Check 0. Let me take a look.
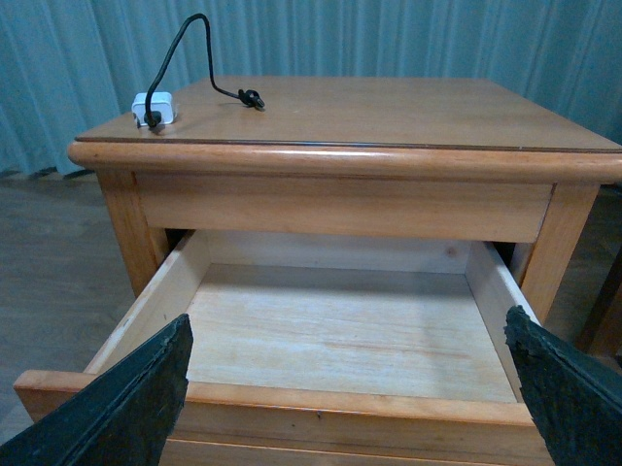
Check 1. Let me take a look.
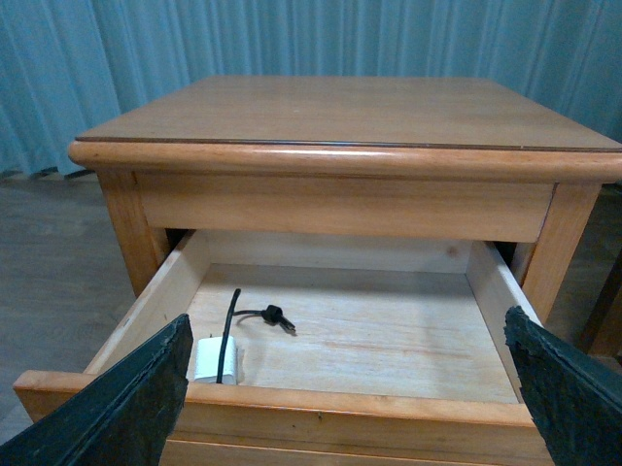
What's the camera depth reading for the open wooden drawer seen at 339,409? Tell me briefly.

Close to 21.7 centimetres.

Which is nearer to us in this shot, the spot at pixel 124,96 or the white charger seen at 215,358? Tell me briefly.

The white charger seen at 215,358 is closer.

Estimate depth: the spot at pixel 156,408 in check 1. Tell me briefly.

I'd say 8.0 centimetres.

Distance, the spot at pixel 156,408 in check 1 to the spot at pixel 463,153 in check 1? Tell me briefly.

30.3 centimetres

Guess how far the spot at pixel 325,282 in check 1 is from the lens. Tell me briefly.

Roughly 48.5 centimetres.

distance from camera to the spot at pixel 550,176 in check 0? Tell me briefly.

31.7 centimetres, roughly.

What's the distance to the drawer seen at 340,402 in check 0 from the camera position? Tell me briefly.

Maybe 22.2 centimetres.

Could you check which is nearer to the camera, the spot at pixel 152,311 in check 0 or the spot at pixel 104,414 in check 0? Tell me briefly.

The spot at pixel 104,414 in check 0 is in front.

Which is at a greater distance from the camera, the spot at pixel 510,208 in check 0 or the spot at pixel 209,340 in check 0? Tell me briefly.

The spot at pixel 209,340 in check 0 is further away.

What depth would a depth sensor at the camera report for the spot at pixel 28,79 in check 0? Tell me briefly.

126.8 centimetres, roughly.

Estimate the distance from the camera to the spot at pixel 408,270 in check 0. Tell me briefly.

I'd estimate 50.3 centimetres.

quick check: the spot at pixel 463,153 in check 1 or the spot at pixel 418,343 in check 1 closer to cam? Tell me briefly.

The spot at pixel 463,153 in check 1 is nearer.

